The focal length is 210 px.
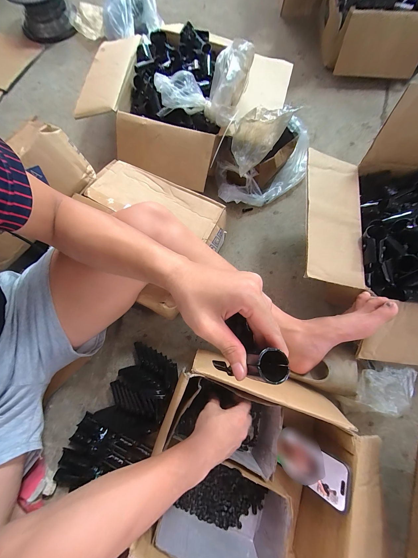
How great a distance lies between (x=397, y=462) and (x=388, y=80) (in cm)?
112.1

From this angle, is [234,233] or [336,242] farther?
[234,233]

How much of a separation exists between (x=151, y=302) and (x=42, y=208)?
0.759 ft

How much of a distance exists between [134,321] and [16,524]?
369 millimetres

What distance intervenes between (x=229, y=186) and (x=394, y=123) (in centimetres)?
35.1

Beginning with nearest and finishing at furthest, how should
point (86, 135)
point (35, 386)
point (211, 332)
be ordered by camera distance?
point (211, 332) < point (35, 386) < point (86, 135)

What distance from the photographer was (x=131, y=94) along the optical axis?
65.3 centimetres

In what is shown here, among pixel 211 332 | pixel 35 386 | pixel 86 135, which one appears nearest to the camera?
pixel 211 332

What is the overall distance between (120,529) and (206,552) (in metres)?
0.260

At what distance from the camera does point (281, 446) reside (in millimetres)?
425

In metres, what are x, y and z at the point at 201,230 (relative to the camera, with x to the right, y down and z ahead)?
(-0.021, -0.103, 0.467)

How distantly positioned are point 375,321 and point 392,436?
31.3cm

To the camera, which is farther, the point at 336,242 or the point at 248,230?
the point at 248,230

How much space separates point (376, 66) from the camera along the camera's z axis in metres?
0.741

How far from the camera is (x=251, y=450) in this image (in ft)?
1.414

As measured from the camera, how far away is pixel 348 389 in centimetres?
43.6

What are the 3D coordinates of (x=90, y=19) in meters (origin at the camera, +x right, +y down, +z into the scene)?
(-0.508, -1.083, 0.924)

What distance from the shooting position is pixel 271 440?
0.388 m

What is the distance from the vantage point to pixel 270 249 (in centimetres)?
59.8

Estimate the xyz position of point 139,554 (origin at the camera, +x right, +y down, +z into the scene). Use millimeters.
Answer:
(-109, 430, 286)

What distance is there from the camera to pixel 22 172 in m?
0.238

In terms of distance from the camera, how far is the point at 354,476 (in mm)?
333

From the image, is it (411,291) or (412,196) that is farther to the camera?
(412,196)
